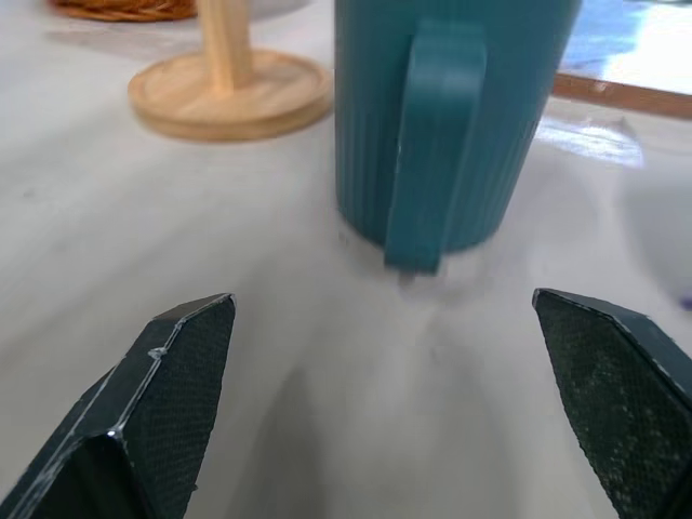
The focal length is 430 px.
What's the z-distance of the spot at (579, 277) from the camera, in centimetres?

Around 16.0 cm

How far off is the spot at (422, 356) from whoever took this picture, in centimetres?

Around 13.1 cm

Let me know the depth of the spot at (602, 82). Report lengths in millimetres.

Around 273 mm

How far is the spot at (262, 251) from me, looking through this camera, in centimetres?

Around 16.6 cm

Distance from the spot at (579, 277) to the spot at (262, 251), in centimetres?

Around 12.1 cm

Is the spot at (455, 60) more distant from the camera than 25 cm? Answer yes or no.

No

